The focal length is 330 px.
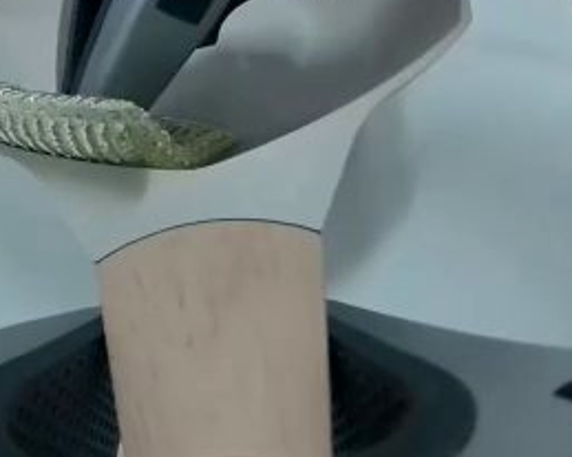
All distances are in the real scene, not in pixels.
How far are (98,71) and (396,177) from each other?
171 millimetres

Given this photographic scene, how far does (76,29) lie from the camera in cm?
10.1

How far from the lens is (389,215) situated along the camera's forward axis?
194 millimetres

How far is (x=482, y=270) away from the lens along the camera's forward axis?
189 millimetres

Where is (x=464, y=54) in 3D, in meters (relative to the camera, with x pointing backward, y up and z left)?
(-0.237, 0.128, -0.149)

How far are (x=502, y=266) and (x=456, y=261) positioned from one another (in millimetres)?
30

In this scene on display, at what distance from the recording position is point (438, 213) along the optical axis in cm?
19.7

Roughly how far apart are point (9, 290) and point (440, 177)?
26.5 cm

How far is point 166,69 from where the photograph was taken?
0.104 meters

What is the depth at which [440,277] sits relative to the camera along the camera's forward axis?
0.611ft

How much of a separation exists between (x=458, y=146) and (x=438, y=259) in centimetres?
7.6

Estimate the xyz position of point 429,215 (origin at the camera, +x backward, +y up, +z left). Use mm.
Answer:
(-196, 5, -83)

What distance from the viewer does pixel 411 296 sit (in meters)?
0.182

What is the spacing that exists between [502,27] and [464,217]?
19.5 cm

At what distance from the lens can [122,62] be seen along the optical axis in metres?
0.092

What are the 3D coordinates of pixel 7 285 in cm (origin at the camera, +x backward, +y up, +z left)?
(-15.7, -4.4, 15.8)

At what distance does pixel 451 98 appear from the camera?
0.727 ft
